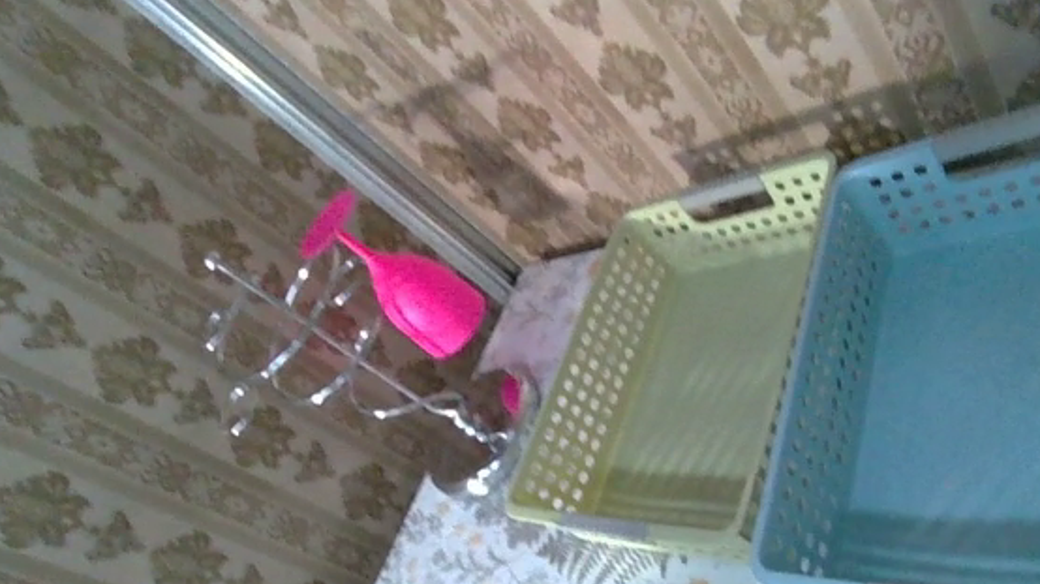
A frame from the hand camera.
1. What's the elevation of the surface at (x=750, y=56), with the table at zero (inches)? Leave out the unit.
5.3
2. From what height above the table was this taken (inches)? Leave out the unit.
16.2
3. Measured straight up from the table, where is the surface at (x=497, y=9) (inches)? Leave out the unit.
10.3
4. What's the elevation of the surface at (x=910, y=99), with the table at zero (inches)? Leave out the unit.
2.1
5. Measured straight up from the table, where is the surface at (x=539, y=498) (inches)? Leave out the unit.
2.4
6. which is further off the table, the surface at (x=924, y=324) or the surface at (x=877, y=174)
surface at (x=877, y=174)
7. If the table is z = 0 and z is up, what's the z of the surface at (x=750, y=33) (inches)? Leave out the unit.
6.0
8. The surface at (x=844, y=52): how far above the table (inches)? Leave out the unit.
4.3
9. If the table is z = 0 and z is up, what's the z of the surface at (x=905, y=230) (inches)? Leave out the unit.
0.9
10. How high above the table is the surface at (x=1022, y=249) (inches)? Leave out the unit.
0.0
